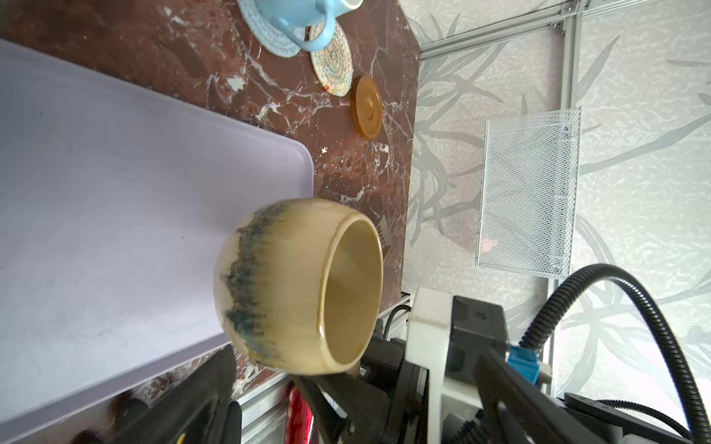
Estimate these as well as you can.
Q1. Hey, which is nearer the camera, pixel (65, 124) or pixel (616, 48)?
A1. pixel (65, 124)

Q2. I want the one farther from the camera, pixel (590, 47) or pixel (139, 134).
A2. pixel (590, 47)

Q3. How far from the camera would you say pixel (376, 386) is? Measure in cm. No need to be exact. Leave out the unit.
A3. 18

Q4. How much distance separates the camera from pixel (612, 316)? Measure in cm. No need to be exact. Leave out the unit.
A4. 57

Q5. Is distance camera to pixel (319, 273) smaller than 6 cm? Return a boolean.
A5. false

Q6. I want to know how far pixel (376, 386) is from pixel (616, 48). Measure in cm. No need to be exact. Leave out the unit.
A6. 86

